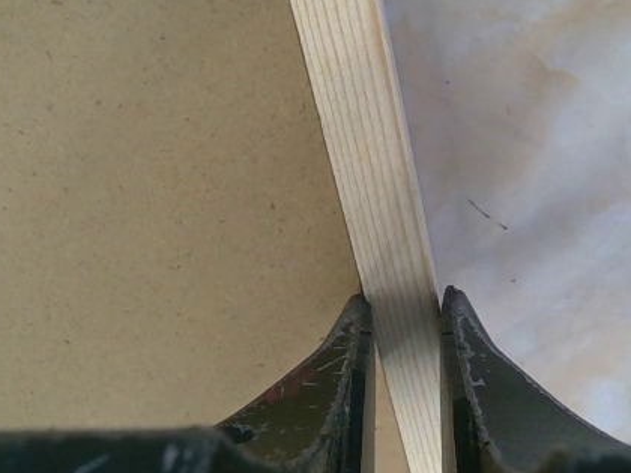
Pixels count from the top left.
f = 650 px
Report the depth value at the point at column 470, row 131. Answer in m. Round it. 0.14 m
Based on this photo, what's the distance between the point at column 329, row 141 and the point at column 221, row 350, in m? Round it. 0.06 m
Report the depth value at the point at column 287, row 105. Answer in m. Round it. 0.13 m
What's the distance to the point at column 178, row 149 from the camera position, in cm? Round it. 14 cm
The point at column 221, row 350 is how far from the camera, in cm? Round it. 17 cm
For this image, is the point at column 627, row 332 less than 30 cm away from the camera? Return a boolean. True
